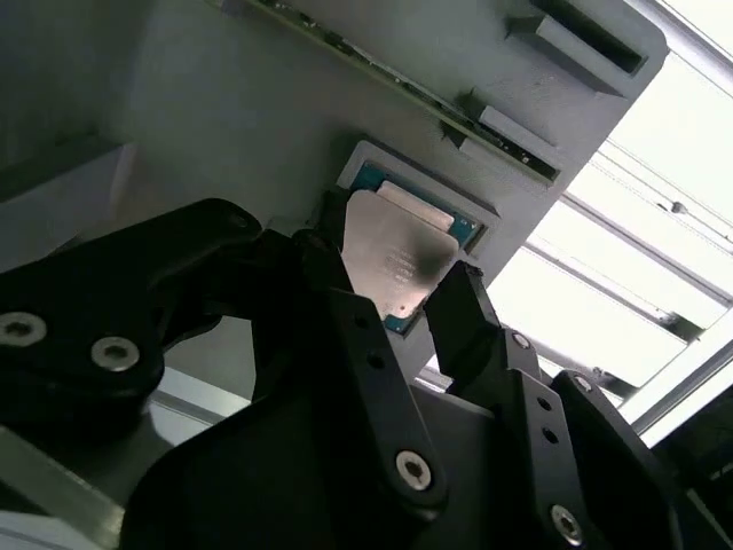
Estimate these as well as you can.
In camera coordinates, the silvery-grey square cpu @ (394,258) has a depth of sixteen centimetres.
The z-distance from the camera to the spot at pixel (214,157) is sixteen centimetres.
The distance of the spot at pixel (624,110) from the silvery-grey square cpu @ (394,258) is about nine centimetres.
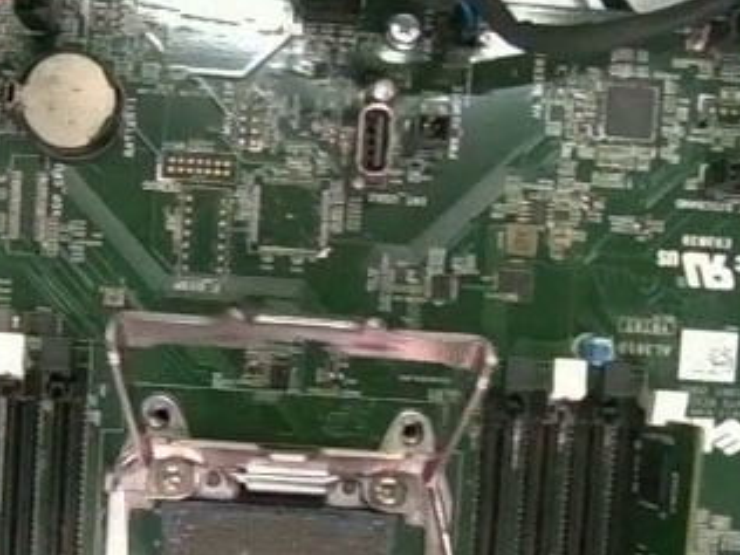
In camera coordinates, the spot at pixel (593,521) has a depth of twenty-one centimetres.
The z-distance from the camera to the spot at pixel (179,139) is twenty-one centimetres.
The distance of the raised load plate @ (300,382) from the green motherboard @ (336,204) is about four centimetres.
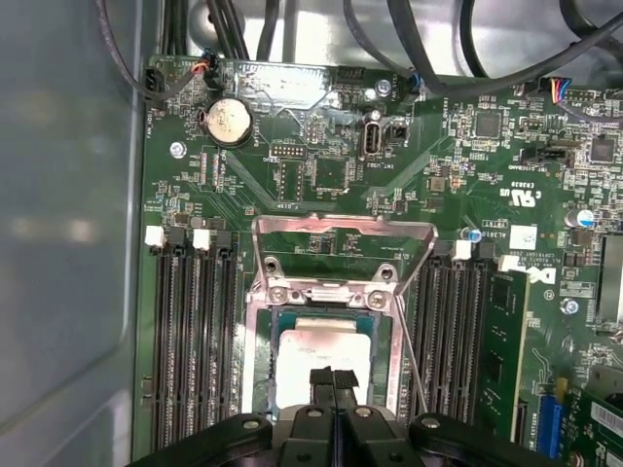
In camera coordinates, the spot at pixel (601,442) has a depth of sixteen centimetres.
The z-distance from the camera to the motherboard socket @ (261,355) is nineteen centimetres.
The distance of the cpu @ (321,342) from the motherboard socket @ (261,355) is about three centimetres.
